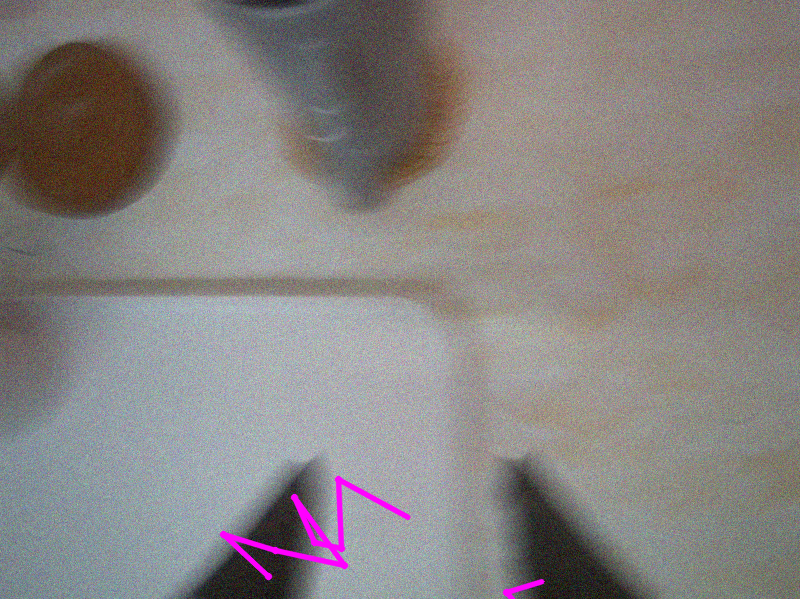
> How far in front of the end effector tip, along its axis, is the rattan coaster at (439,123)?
6.4 inches
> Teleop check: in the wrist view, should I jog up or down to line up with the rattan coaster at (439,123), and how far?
up by 3.1 inches
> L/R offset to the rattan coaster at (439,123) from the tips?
right by 0.8 inches
